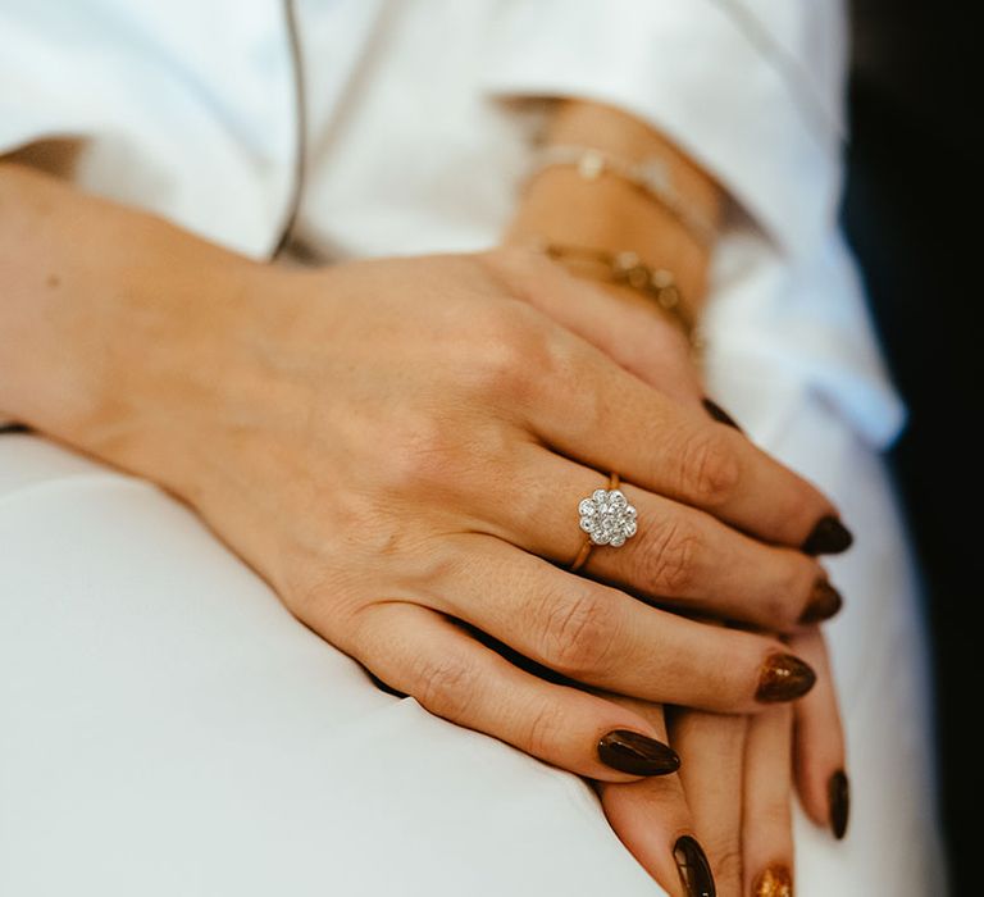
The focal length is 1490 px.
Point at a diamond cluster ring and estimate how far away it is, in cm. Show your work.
Position in the image: (605, 519)
Endpoints: (575, 570), (618, 474)
Apparent span = sqrt((618 - 575)^2 + (570 - 474)^2) = 105 px
True span ≈ 1.9 cm
Depth = focal length * true span / apparent span = 1490 * 1.9 / 105 = 27.0 cm
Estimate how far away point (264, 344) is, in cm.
29.3
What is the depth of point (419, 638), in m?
0.263
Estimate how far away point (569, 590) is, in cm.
26.3
